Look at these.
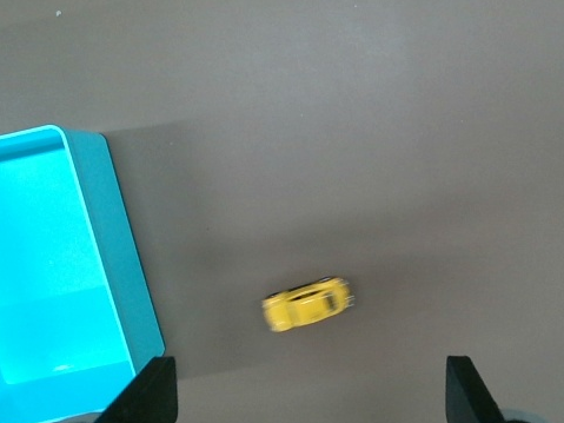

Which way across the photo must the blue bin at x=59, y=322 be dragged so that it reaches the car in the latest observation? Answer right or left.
Right.

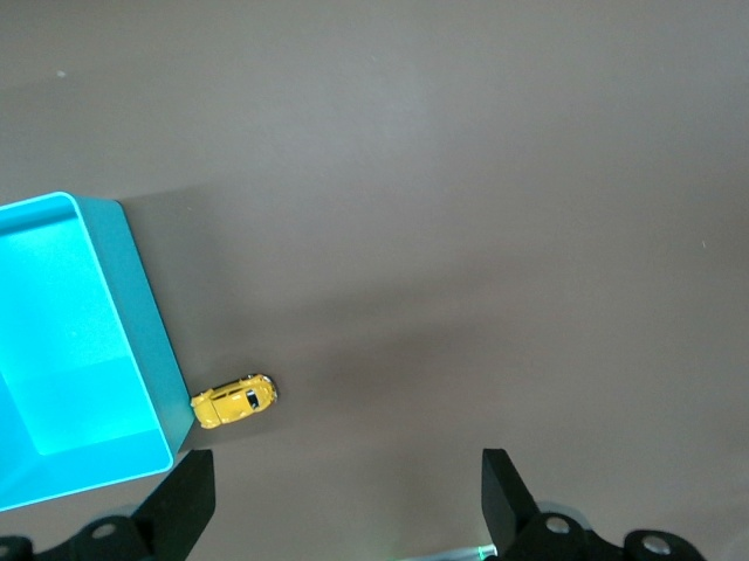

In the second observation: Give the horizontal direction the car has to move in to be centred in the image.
Right.

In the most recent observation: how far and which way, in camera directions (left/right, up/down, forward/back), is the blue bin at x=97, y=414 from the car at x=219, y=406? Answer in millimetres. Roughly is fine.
175 mm to the left / 20 mm down / 30 mm forward.

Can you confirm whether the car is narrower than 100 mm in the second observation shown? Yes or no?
Yes.

